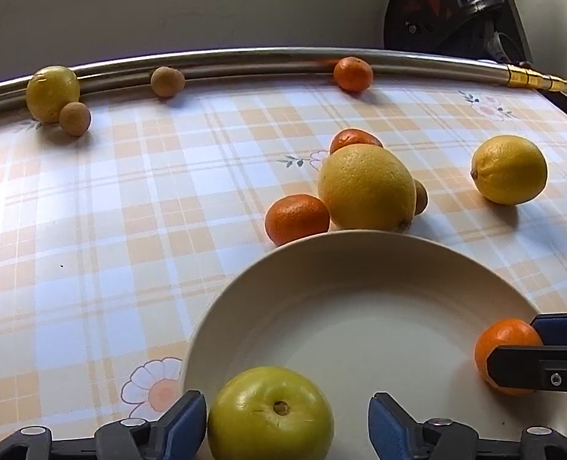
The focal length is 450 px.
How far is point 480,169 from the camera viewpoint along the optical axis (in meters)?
0.307

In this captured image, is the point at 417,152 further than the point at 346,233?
Yes

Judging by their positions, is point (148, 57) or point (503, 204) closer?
point (503, 204)

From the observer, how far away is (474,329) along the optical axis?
229 mm

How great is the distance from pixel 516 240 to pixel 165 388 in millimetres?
255

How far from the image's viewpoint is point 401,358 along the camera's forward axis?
214mm

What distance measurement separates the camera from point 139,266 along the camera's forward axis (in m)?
0.239

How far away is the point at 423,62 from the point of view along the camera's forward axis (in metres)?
0.474

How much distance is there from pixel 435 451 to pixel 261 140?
28.7 cm

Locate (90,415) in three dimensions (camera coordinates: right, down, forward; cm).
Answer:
(-8.5, 7.9, 17.5)

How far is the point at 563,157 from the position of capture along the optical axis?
0.414 metres

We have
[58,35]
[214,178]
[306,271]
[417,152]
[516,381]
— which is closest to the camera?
[516,381]

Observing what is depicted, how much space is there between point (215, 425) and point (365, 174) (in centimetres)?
15.7

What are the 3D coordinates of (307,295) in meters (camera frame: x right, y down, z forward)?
(0.012, 0.033, 0.227)

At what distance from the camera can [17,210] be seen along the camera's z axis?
260mm

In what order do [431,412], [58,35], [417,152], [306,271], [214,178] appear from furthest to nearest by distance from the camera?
[58,35]
[417,152]
[214,178]
[306,271]
[431,412]

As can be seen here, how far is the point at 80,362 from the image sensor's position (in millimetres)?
193

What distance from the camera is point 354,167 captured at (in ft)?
0.809

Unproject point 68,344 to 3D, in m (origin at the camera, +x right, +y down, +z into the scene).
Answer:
(-0.105, 0.053, 0.199)

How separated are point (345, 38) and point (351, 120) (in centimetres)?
127.2

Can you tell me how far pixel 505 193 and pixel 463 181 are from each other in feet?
0.143

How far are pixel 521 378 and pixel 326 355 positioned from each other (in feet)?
0.301
